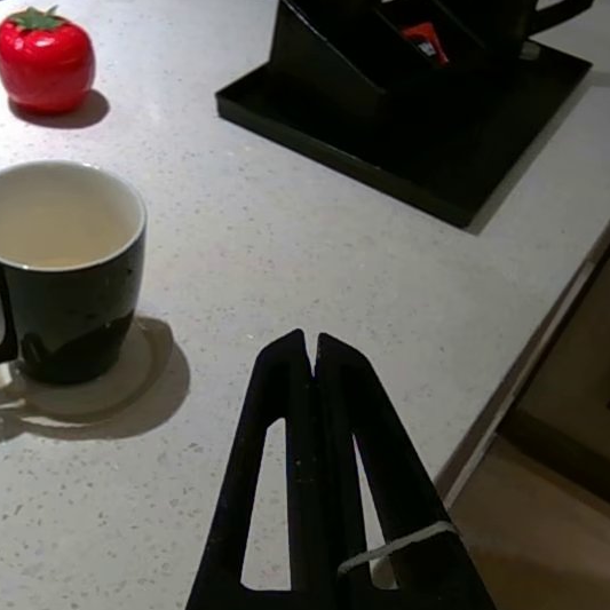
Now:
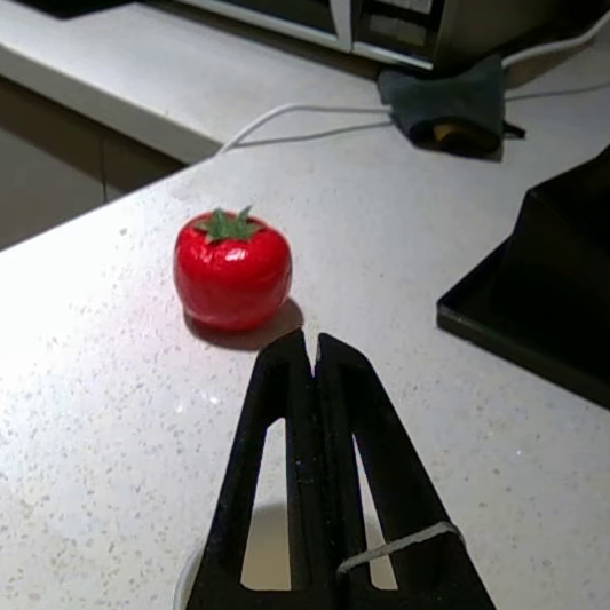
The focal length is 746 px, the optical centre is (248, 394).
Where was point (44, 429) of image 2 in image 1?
out of view
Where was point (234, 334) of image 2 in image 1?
[47, 115]
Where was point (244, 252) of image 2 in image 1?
[51, 39]
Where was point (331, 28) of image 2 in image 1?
out of view
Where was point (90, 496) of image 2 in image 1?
out of view
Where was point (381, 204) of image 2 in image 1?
[187, 28]
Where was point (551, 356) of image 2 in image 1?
[298, 132]
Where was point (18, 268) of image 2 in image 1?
out of view
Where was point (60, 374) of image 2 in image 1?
out of view
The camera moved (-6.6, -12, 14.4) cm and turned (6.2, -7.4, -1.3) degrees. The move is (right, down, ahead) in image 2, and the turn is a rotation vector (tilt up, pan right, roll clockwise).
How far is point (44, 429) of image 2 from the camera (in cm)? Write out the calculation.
In image 1: out of view, so can't triangulate
Depth ≈ 42.3 cm
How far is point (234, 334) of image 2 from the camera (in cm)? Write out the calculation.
In image 1: (47, 115)
Lens distortion: small
With the camera's turn undone = (47, 115) rotated by (-6.2, 7.4, 1.3) degrees = (157, 206)
Disparity in y = 206 - 334 = -128 px
Pixels from centre = 206 - 394 = -188 px
Depth = (focal length × move down - pixels from centre × move ahead) / disparity = (746 × (-12) - (-188) × 14.4) / (-128) = (-8952 - (-2707.2)) / (-128) = -6244.8 / (-128) = 48.8 cm
